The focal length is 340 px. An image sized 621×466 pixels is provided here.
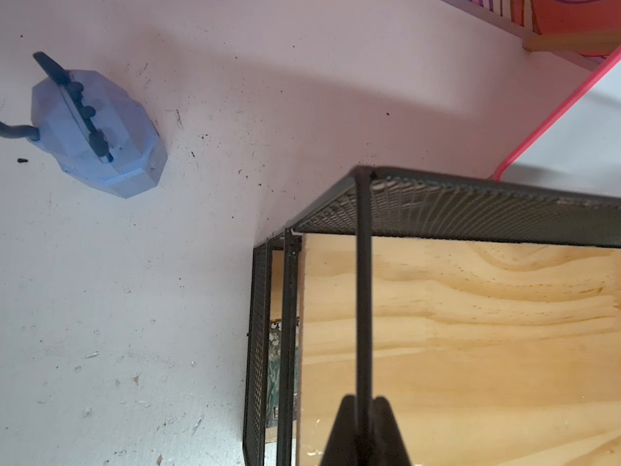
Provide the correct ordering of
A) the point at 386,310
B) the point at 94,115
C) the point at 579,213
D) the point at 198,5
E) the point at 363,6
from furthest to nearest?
the point at 363,6 → the point at 198,5 → the point at 94,115 → the point at 386,310 → the point at 579,213

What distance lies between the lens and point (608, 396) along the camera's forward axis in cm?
18.5

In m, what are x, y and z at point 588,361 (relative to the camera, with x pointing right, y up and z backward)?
(0.168, -0.073, -0.183)

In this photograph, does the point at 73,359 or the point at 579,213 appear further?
the point at 73,359

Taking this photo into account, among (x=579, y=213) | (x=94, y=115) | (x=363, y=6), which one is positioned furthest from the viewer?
(x=363, y=6)

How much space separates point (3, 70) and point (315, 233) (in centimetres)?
27.7

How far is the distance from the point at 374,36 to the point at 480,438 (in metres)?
0.355

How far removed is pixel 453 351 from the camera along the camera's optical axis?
16.6 centimetres

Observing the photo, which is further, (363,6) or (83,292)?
(363,6)

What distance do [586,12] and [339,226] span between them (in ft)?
1.667

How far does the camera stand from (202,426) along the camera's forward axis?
0.294 metres

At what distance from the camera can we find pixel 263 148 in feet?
1.046

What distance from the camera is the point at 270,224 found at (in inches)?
12.45

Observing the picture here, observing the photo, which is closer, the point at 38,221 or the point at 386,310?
the point at 386,310

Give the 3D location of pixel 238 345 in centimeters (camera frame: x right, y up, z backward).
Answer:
(-5.8, -8.9, -30.4)

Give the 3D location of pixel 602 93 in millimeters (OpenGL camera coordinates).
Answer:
(236, 106, -238)

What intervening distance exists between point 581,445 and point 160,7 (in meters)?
0.431

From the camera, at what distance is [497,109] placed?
393 mm

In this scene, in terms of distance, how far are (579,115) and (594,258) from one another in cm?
14.0

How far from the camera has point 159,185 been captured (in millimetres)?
297

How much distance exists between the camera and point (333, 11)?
1.133 feet

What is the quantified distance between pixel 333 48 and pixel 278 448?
32.8cm

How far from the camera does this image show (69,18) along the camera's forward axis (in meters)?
0.289
